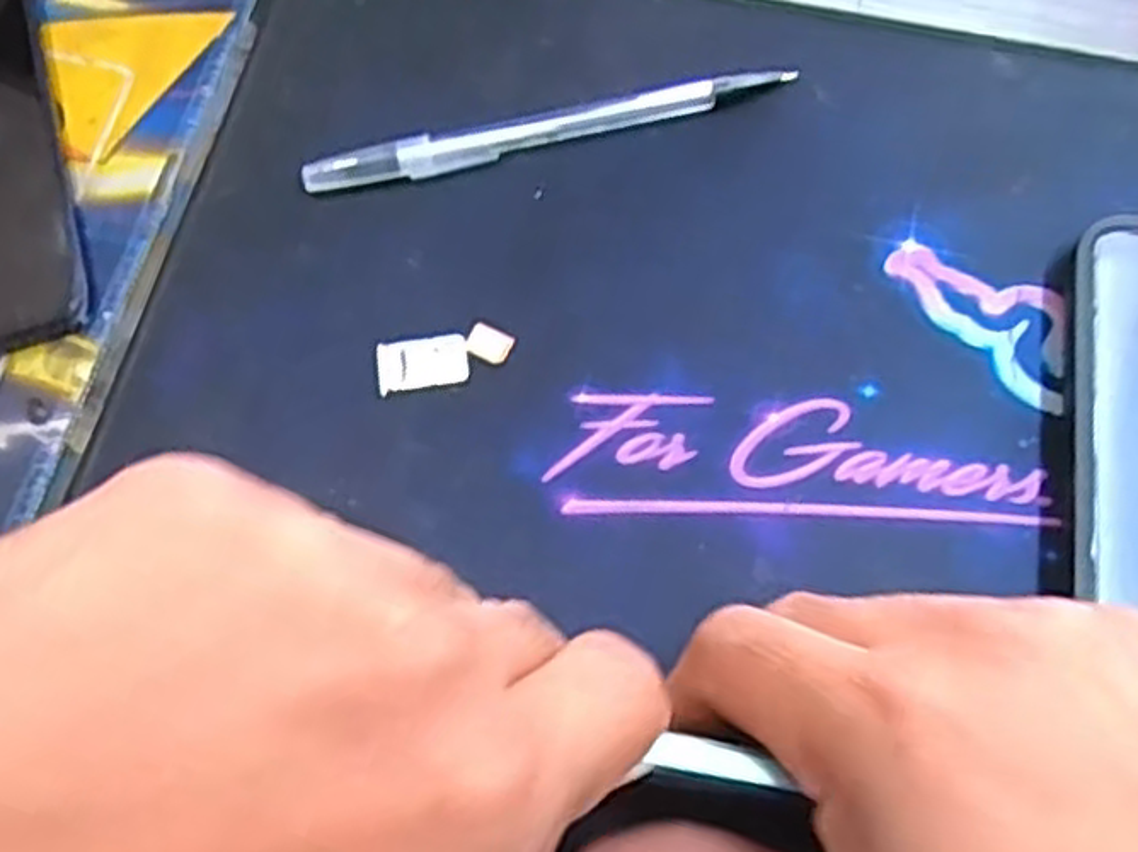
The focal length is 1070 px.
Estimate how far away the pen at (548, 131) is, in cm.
33.1
